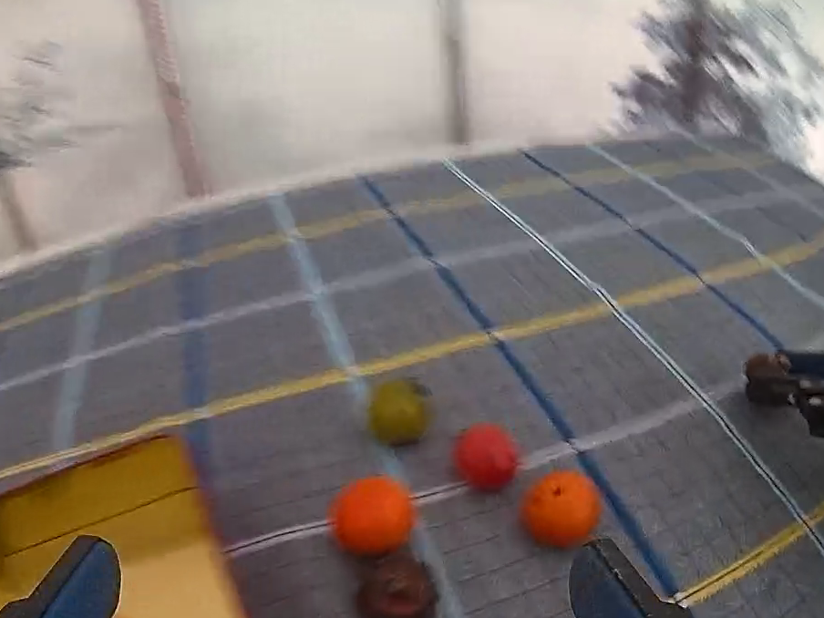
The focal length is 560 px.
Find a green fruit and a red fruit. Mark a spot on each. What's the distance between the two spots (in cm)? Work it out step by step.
Green fruit: at (396, 409), depth ≈ 30.5 cm
Red fruit: at (486, 456), depth ≈ 27.7 cm
Difference in the image plane ≈ 4.9 cm
Depth difference = 30.5 − 27.7 = 2.8 cm
Total distance = √(difference in the image plane² + depth difference²) = √(4.9² + 2.8²) = 5.6 cm
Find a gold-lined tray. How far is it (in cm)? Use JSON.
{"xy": [177, 519], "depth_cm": 30.0}
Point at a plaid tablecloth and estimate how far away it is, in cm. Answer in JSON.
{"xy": [659, 272], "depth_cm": 41.6}
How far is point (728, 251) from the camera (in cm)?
43.3
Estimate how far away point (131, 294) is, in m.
0.50
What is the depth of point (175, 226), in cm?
59.7
